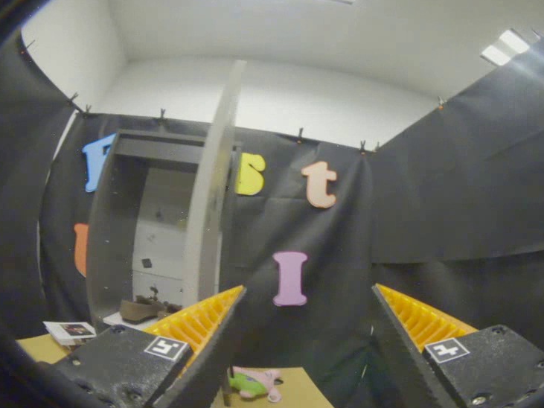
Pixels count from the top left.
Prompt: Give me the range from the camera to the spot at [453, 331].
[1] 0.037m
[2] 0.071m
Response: 2

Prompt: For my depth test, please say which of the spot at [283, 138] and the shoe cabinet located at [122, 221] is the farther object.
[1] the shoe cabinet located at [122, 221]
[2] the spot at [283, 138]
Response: 2

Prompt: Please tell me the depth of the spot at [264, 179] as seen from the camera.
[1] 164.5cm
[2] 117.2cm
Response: 2

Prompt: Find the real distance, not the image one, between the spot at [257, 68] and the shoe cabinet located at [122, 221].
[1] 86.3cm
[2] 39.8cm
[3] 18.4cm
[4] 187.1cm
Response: 4

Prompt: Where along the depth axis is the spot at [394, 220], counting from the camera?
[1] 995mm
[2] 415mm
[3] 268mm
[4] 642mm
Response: 1

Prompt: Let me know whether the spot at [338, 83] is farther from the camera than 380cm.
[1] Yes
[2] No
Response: 2

